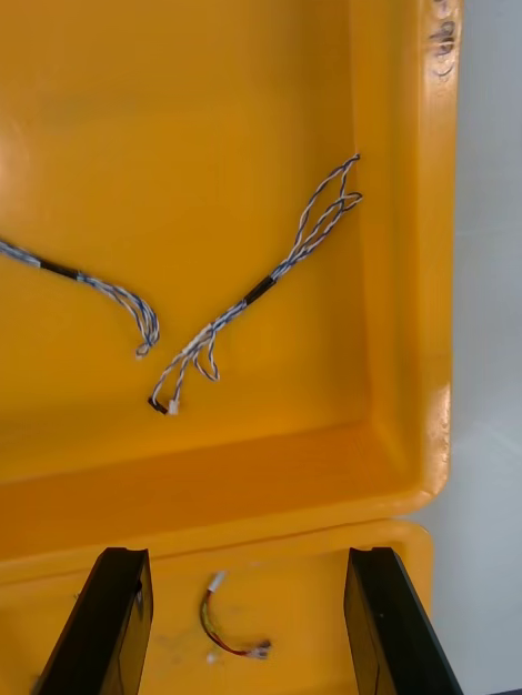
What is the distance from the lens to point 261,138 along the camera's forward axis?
0.726 feet

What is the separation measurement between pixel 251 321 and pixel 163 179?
90 millimetres

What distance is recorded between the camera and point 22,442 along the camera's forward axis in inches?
10.65

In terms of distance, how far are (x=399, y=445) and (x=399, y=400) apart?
2.9 cm

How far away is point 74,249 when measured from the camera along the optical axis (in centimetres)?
23.1

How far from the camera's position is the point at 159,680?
1.194ft

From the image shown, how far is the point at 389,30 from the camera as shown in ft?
0.592

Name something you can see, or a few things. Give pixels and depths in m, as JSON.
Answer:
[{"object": "yellow bin", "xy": [217, 160], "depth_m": 0.223}]

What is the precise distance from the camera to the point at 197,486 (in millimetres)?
257

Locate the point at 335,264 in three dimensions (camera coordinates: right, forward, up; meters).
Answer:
(0.042, 0.250, 0.047)

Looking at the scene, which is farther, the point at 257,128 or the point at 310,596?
the point at 310,596

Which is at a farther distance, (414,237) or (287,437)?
(287,437)

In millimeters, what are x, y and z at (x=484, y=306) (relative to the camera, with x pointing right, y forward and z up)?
(139, 275, 25)

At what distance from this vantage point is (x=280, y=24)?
0.673ft

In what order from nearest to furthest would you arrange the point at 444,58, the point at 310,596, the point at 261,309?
the point at 444,58 → the point at 261,309 → the point at 310,596

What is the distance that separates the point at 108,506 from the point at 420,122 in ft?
0.814

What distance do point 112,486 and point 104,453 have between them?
0.078ft

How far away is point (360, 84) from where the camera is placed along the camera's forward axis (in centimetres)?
21.5
